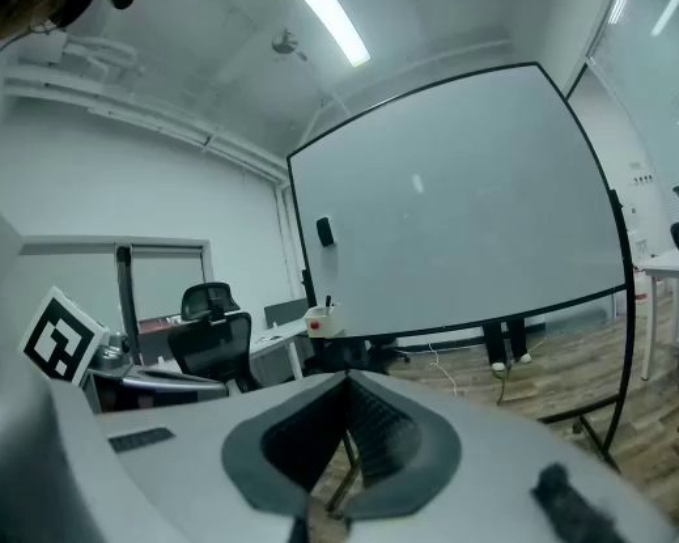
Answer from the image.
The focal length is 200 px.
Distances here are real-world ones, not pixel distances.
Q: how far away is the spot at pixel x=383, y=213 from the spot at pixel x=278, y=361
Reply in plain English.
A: Close to 219.7 cm.
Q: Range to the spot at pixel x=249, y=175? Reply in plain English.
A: The spot at pixel x=249, y=175 sits about 253.8 cm away.
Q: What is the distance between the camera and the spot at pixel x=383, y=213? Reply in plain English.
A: Somewhere near 67.8 cm.
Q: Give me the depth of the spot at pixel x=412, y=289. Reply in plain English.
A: The camera is 64.0 cm from the spot at pixel x=412, y=289.
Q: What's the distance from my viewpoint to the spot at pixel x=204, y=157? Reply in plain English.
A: Depth: 192.2 cm.
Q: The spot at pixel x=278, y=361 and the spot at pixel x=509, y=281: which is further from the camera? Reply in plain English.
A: The spot at pixel x=278, y=361 is further.
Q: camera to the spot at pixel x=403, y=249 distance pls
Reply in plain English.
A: The depth is 64.9 cm.
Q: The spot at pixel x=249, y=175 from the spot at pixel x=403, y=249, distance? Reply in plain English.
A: Best guess: 273.1 cm.
